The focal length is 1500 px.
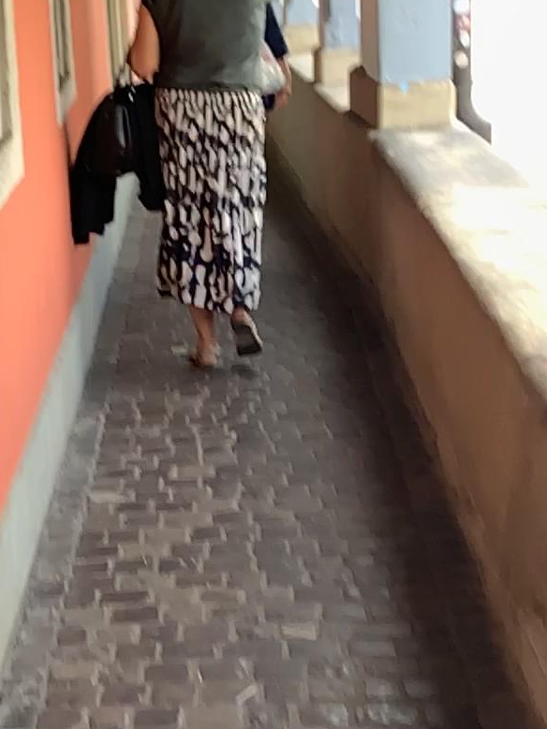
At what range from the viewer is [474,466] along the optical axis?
3.54 meters

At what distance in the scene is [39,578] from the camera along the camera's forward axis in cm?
358

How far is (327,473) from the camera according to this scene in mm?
4273

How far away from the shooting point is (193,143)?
4.98 metres

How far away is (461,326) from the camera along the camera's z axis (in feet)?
11.8

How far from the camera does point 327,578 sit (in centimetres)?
356
